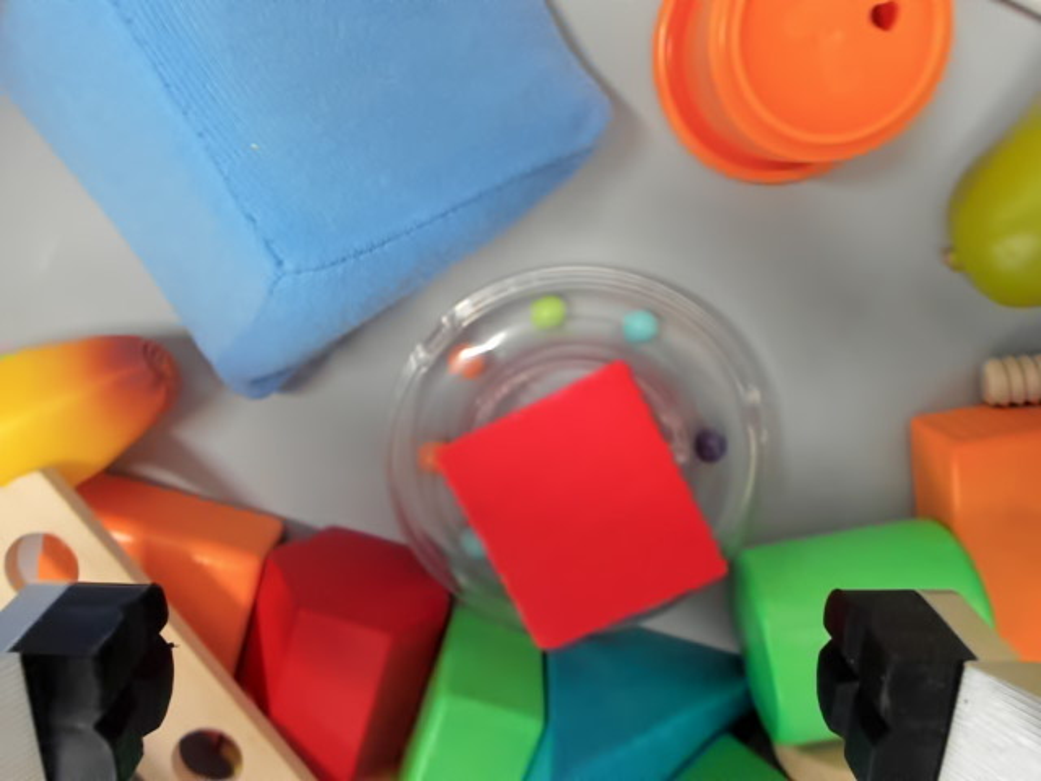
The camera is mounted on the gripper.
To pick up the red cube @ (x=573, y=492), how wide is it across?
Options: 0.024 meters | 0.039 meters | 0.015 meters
0.039 meters
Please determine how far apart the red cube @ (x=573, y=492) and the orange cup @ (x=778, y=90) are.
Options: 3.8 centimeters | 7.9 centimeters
7.9 centimeters
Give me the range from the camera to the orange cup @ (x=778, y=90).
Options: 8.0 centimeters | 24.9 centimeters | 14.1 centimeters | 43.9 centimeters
14.1 centimeters
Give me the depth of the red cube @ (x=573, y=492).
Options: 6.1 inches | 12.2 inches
6.1 inches
